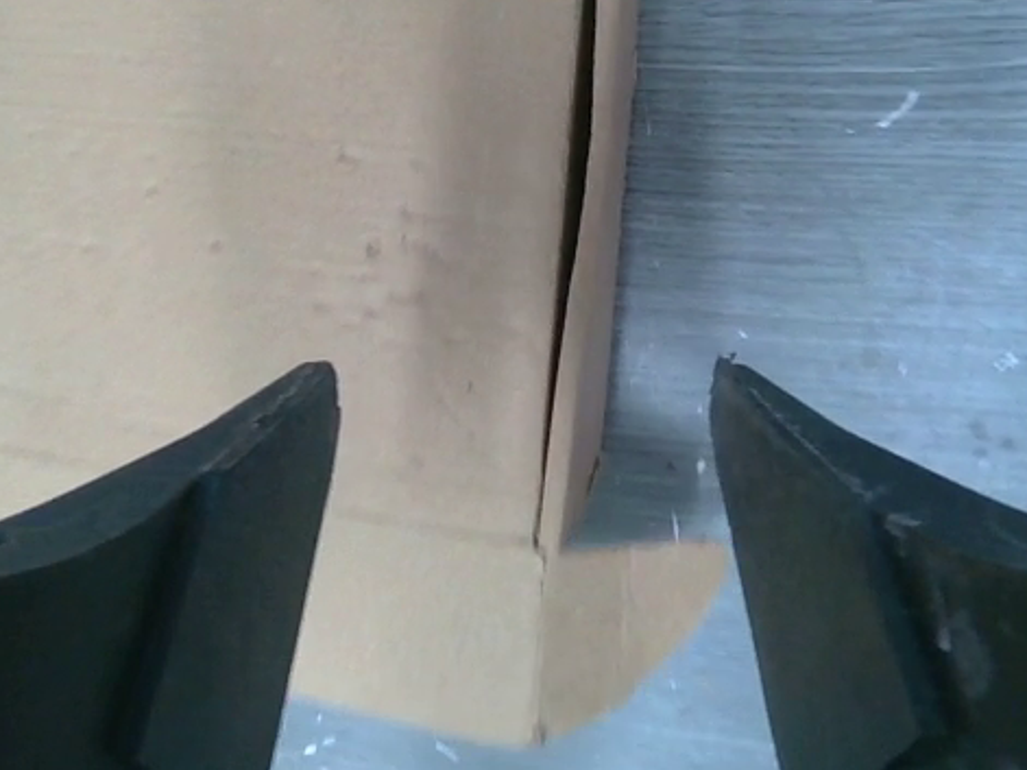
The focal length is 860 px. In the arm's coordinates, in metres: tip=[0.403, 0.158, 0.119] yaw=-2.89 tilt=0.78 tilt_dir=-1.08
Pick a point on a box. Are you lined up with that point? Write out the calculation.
Box: at (238, 44)
Spot straight below the gripper: (559, 334)
Error right in the image ≈ -0.073 m
Error up in the image ≈ 0.064 m
Image right, in the arm's axes = (cos(yaw), sin(yaw)) = (cos(-2.89), sin(-2.89)) = (-0.969, -0.249)
Image up, in the arm's axes = (-sin(yaw), cos(yaw)) = (0.249, -0.969)
Move = error right · image right + error up · image up = -0.073 · (-0.969, -0.249) + 0.064 · (0.249, -0.969) = (0.087, -0.044) m
New position = tip + move = (0.403, 0.158) + (0.087, -0.044) = (0.490, 0.114) m
Distance to move = √(0.087² + (-0.044)²) = 0.097 m
Lined up (within 0.02 m)? 0.097 ≥ 0.02, so no
